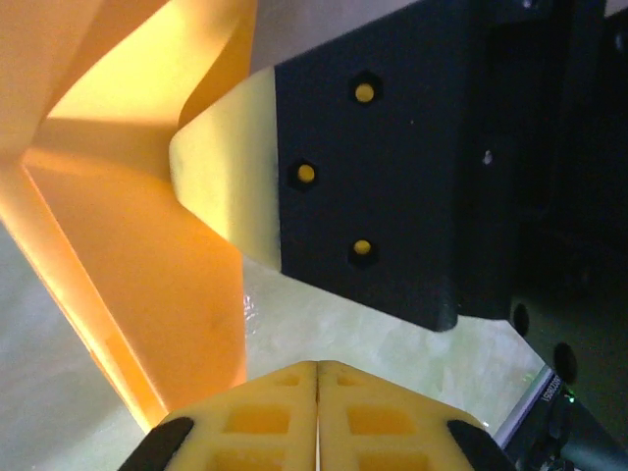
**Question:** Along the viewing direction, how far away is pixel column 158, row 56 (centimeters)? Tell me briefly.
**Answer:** Pixel column 158, row 56 appears at a camera distance of 8.5 cm.

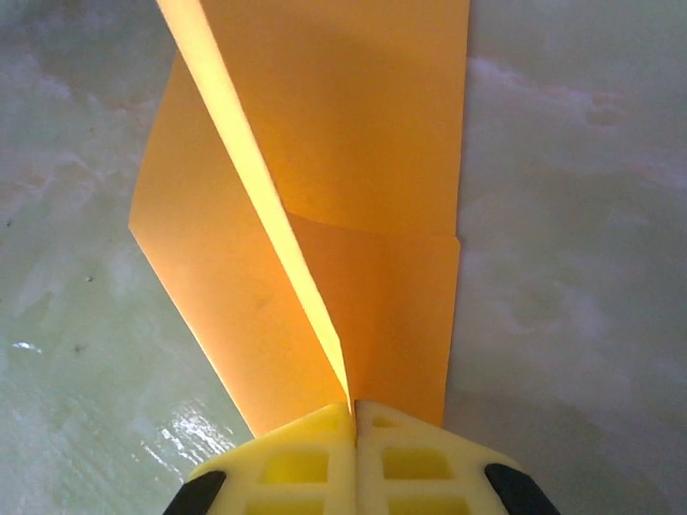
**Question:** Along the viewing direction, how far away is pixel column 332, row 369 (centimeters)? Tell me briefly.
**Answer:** Pixel column 332, row 369 appears at a camera distance of 10.3 cm.

